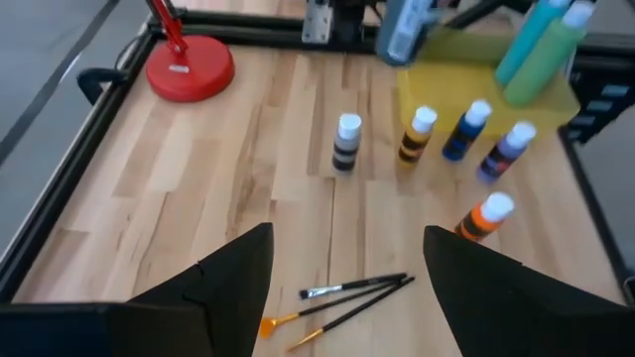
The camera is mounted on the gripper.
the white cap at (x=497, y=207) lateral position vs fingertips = Right 7.0 inches.
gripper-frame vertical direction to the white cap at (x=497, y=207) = Down.
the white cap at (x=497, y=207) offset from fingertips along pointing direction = 8.4 inches.
